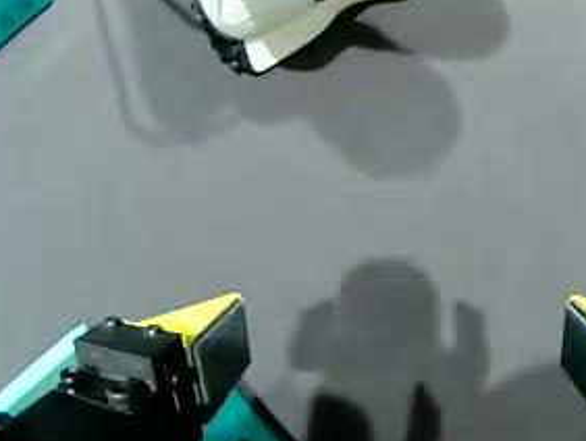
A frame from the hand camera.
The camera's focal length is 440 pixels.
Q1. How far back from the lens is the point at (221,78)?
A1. 14.4 inches, roughly.

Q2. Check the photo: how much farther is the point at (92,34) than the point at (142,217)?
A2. Looks like 2.2 inches.

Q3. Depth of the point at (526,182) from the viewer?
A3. It's roughly 12.1 inches from the lens.

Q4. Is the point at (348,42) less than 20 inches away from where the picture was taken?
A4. yes

